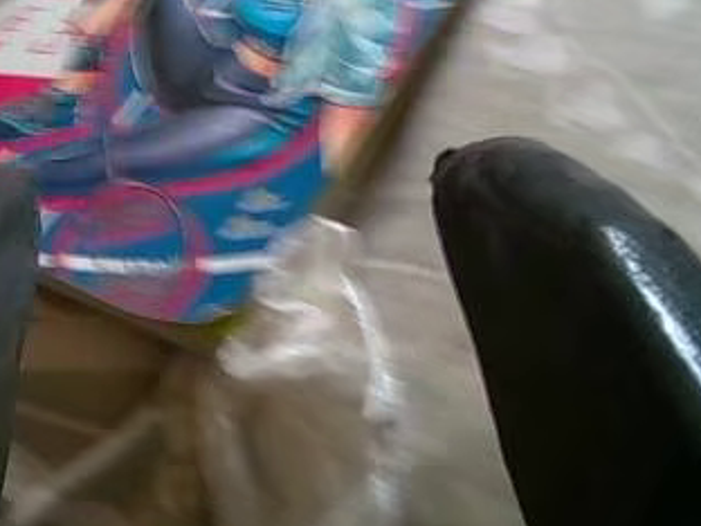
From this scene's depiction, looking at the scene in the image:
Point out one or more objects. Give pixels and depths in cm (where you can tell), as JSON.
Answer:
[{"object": "clear plastic wrapper", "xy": [304, 425]}, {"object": "book", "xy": [189, 100], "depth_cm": 27.9}]

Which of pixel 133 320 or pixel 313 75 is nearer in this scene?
pixel 133 320

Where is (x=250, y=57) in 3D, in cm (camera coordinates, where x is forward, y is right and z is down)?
(28.8, -3.3, -6.7)

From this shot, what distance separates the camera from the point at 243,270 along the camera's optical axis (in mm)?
238

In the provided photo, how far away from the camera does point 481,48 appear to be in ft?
1.015

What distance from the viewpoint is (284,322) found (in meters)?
0.227

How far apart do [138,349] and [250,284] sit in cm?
4.0

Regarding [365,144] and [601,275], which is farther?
[365,144]

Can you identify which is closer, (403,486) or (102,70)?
(403,486)

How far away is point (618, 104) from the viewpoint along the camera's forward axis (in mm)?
299

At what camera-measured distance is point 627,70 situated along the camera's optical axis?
307 millimetres

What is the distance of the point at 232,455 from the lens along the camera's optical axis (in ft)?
0.757

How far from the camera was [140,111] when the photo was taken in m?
0.277

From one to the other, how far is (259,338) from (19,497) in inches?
3.50

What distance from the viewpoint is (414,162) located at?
0.933 ft

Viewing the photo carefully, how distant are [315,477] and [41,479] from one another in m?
0.081

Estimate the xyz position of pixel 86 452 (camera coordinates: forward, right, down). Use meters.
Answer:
(0.247, -0.073, 0.053)

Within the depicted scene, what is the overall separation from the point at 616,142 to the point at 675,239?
22.4 centimetres
